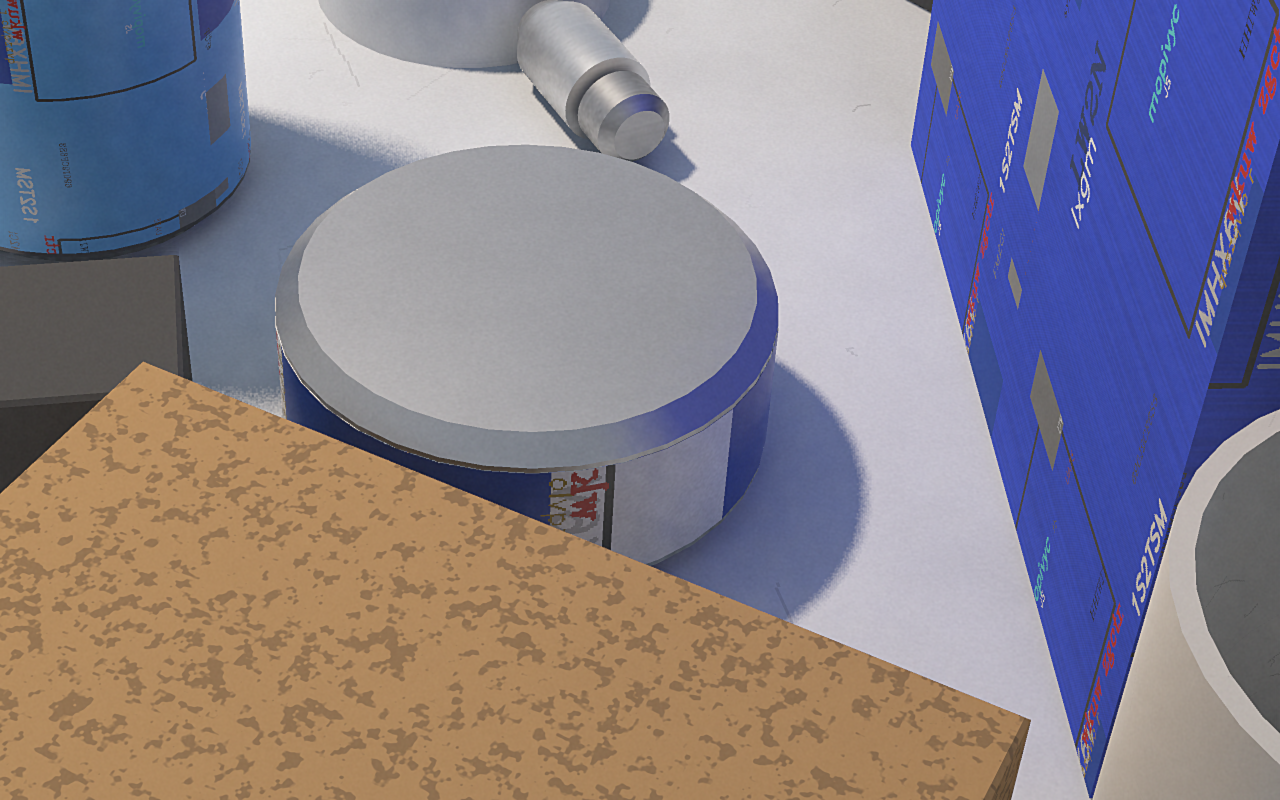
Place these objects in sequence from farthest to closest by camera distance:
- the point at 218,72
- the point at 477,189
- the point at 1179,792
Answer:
the point at 218,72 > the point at 477,189 > the point at 1179,792

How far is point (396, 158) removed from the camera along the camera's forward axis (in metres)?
0.460

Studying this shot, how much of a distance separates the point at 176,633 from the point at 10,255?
0.485ft

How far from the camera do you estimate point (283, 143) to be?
0.462 m

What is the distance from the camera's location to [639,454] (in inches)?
13.84

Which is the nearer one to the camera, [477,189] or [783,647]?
[783,647]

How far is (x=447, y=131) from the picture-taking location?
468 millimetres

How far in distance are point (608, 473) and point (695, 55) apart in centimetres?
16.8

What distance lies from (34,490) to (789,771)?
11.8 cm

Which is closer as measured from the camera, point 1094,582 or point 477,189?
point 1094,582

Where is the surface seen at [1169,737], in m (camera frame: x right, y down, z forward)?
(0.060, 0.038, 0.255)

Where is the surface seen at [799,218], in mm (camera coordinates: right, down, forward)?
(32, -37, 451)

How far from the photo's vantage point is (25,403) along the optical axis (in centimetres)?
35.5

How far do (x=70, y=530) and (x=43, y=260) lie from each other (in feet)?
0.400

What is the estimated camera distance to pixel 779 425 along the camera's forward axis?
0.404m

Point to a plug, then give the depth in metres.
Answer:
[591,79], 0.456 metres

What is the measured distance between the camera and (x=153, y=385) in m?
0.345

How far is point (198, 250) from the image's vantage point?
43.4 cm
